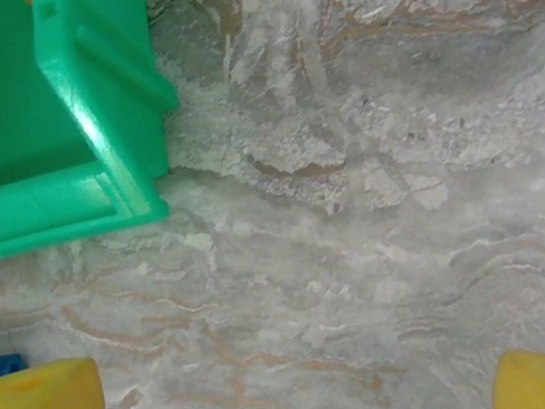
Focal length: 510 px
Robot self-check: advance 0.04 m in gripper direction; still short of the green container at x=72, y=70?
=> yes
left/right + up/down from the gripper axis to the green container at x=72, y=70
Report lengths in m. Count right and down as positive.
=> (-0.065, -0.040)
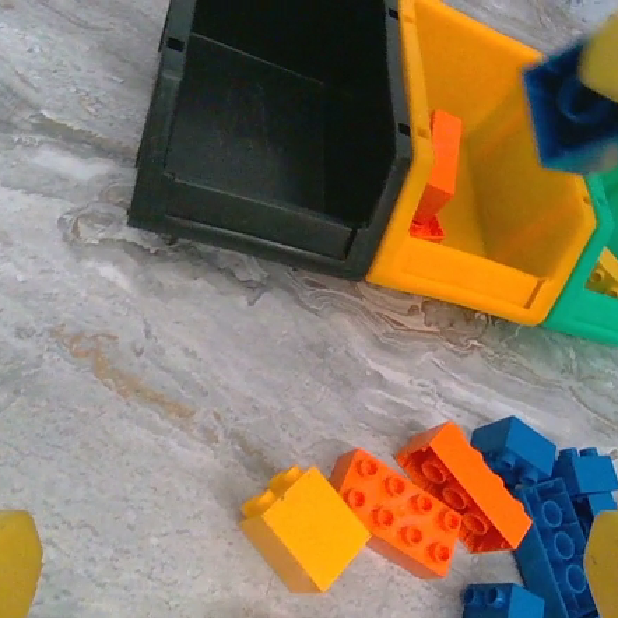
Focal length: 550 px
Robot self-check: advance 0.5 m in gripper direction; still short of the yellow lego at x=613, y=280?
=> no
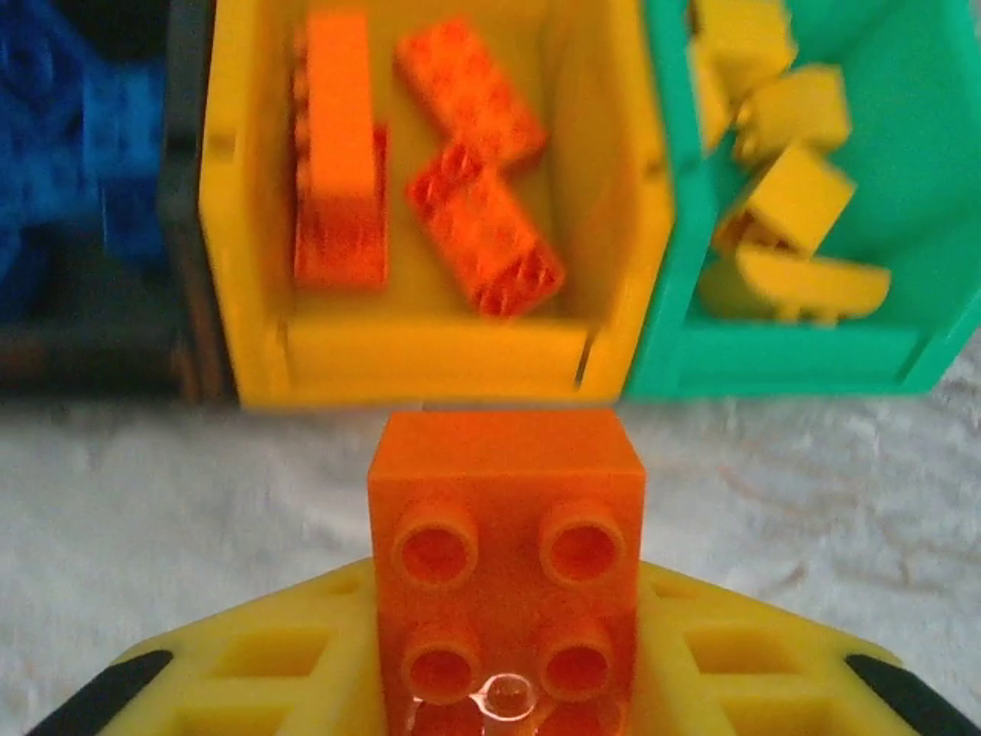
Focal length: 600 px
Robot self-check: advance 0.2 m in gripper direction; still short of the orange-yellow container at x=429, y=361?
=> no
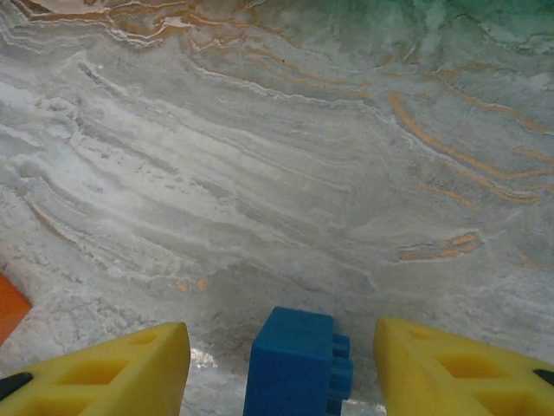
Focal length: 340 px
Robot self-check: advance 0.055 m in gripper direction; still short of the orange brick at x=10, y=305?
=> no
